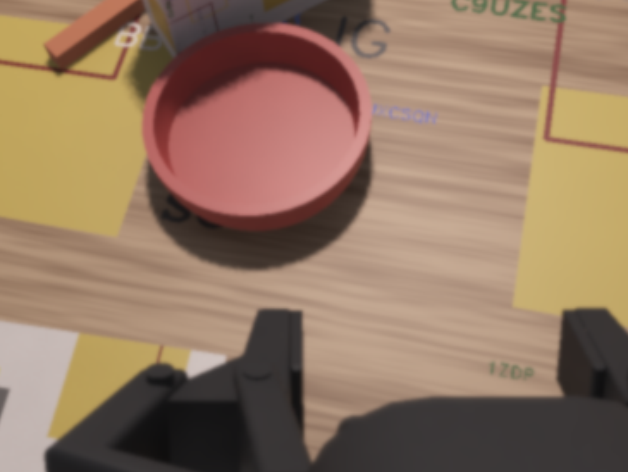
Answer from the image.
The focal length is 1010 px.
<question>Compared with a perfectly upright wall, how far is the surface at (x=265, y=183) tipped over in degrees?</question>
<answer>90</answer>
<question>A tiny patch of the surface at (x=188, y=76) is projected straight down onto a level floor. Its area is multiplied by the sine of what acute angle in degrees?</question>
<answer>10</answer>
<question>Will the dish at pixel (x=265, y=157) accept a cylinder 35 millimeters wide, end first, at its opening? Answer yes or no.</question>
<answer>Yes</answer>
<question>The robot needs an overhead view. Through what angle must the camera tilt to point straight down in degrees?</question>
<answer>28</answer>
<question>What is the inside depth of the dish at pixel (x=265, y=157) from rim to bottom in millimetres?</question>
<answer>13</answer>
